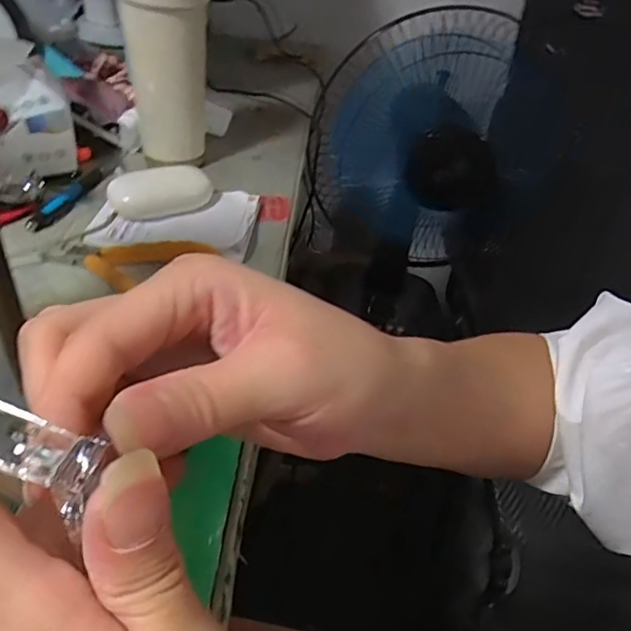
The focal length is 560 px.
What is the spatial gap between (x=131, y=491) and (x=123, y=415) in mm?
20

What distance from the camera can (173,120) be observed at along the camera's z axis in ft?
1.945

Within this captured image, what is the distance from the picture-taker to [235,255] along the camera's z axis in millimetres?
491

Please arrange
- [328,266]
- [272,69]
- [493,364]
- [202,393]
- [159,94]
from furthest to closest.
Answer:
[328,266], [272,69], [159,94], [493,364], [202,393]

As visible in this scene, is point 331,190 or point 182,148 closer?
point 182,148

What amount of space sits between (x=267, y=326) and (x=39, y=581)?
86mm

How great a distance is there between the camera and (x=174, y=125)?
0.597m

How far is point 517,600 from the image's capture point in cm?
73.3

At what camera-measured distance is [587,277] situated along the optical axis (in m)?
1.244

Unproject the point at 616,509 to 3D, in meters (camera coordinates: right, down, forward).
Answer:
(0.160, 0.103, 0.297)

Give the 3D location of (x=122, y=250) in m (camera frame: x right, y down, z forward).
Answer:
(-0.160, -0.054, 0.465)

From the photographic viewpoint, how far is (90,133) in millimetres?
629

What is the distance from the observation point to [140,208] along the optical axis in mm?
519

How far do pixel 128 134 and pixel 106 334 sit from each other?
1.778 ft

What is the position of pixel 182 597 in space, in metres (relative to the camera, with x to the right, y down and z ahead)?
(-0.030, 0.064, 0.126)

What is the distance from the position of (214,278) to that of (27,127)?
1.467 ft

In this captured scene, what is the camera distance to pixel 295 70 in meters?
0.922

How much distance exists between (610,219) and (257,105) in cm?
78.2

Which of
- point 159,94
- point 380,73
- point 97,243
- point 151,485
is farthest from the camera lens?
point 380,73

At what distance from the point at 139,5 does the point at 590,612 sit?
0.856 meters

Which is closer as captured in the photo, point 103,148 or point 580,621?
point 103,148

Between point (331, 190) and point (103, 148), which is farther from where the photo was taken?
point (331, 190)

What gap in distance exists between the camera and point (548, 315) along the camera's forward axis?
4.299ft
